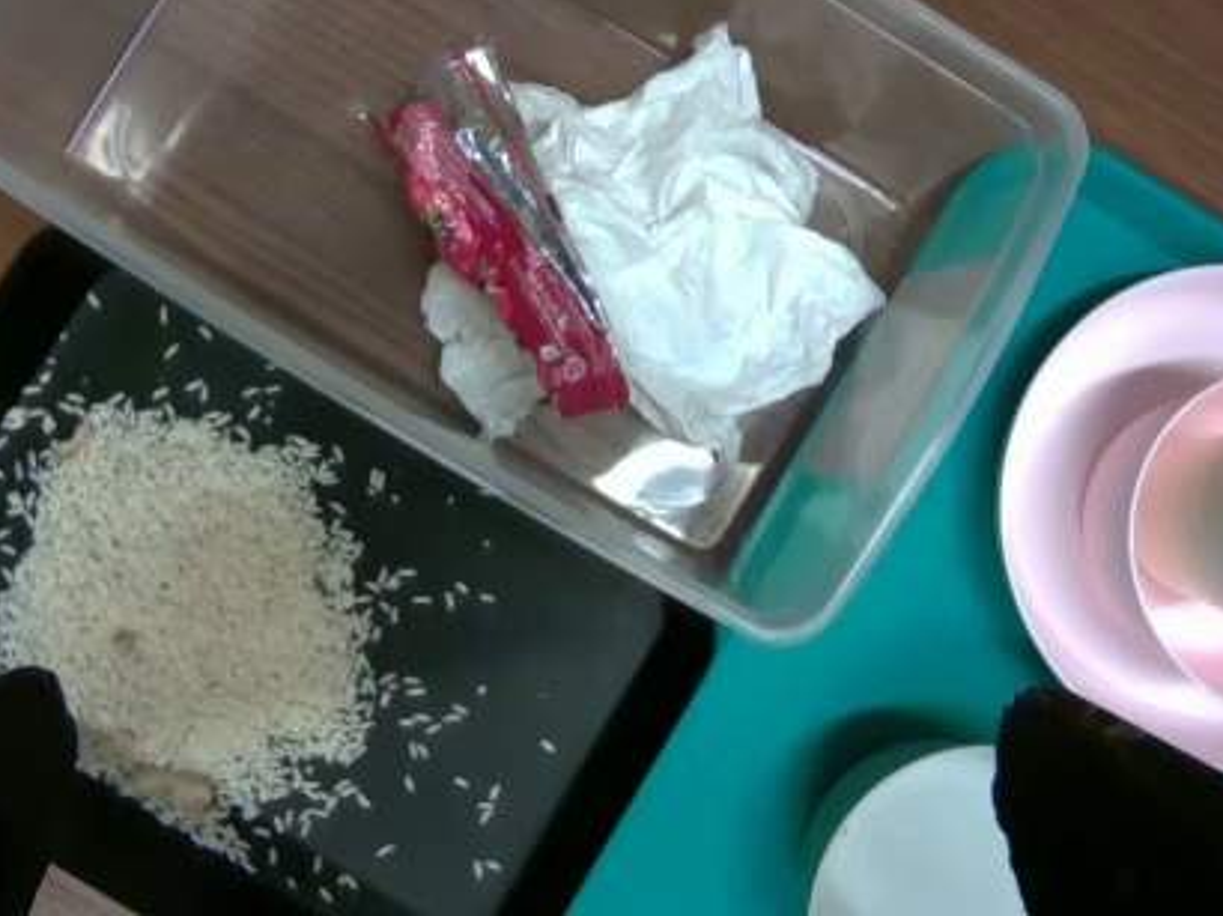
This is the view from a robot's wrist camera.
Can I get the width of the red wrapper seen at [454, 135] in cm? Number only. 3.9
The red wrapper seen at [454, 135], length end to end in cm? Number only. 12.3
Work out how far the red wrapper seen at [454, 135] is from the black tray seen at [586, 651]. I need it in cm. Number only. 19.3
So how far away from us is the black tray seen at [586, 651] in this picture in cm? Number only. 36.4
